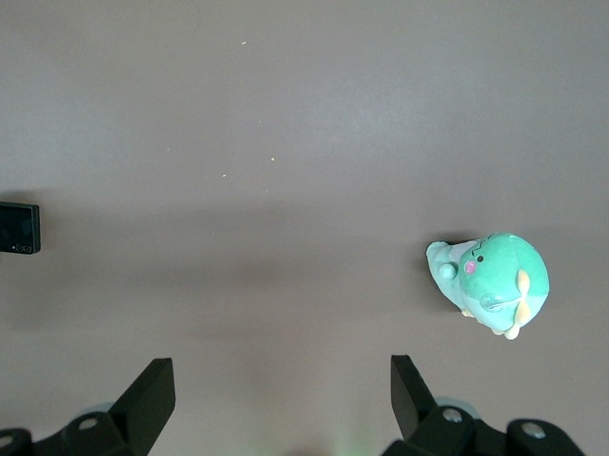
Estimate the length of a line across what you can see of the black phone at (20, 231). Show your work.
Actual size ≈ 8.4 cm
Edge pixels: (20, 203), (20, 253)
Size in pixels = 253 - 203 = 50 px
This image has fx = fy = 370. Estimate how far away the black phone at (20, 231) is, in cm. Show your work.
Depth = focal length * actual size / size in pixels = 370 * 8.4 / 50 = 62.2 cm
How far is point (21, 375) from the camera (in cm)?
66.9
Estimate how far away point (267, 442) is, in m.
0.675
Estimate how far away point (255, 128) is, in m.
0.573
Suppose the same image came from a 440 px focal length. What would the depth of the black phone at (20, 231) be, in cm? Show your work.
Depth = focal length * actual size / size in pixels = 440 * 8.4 / 50 = 73.9 cm
